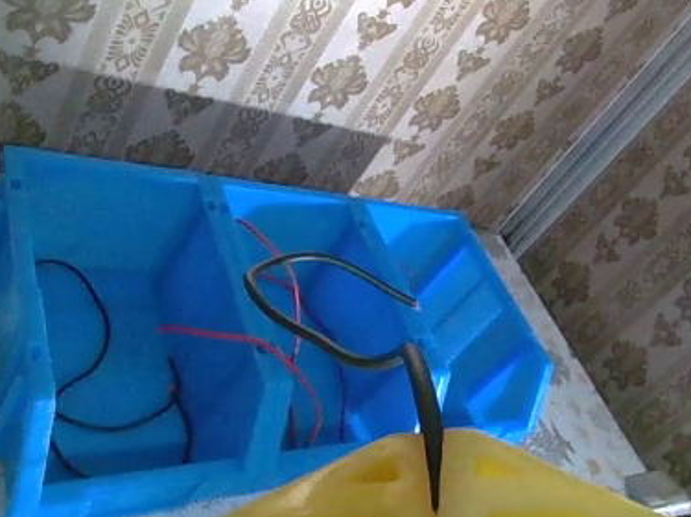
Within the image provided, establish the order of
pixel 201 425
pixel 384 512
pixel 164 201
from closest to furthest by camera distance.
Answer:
pixel 384 512 → pixel 201 425 → pixel 164 201

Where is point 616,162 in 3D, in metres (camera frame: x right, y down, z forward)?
(0.379, -0.133, 0.963)

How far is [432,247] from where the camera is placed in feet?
2.59

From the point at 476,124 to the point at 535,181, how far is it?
19.5 centimetres

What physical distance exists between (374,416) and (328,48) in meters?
0.35

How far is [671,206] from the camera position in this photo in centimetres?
89.5

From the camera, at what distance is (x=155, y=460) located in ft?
1.78

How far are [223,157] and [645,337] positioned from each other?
22.97 inches

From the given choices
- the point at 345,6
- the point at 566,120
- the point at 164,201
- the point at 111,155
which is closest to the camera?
the point at 164,201

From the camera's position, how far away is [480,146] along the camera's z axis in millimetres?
912

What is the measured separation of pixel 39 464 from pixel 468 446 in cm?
39.1

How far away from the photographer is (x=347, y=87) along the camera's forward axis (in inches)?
29.63

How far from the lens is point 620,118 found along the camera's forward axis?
93.4 centimetres

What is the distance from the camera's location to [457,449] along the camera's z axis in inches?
3.35

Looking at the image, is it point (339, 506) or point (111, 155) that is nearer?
point (339, 506)

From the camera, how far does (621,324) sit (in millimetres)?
949

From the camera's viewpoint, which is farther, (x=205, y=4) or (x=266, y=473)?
(x=205, y=4)

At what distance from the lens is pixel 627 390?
937 mm

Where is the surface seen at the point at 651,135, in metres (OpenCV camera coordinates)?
(0.413, -0.166, 0.921)

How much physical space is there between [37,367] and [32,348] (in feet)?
0.04

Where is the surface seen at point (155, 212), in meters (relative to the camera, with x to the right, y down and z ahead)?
(-0.152, -0.038, 0.601)

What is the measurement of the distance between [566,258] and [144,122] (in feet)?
2.05

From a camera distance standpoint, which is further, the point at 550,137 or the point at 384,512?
the point at 550,137
